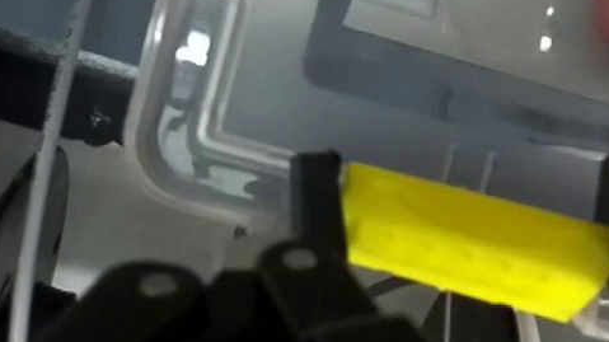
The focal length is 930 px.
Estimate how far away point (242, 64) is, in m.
0.17
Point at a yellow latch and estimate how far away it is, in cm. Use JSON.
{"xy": [479, 240], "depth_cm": 15.6}
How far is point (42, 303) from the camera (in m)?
0.30
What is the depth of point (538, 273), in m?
0.16
